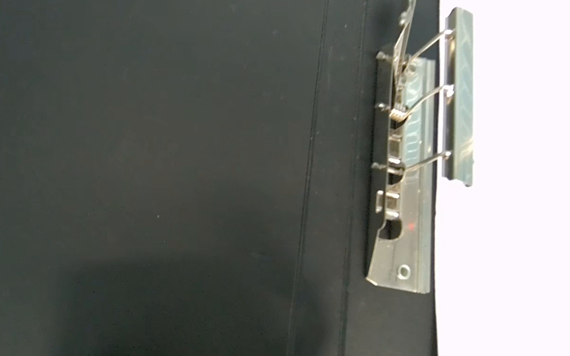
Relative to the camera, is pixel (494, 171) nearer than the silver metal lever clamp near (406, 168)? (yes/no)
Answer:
no
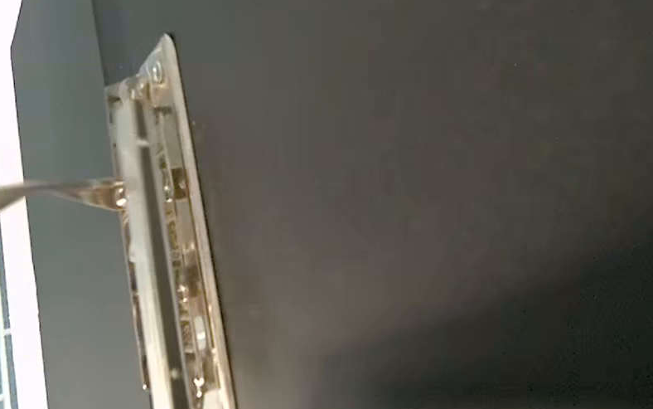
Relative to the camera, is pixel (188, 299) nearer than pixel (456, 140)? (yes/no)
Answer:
no
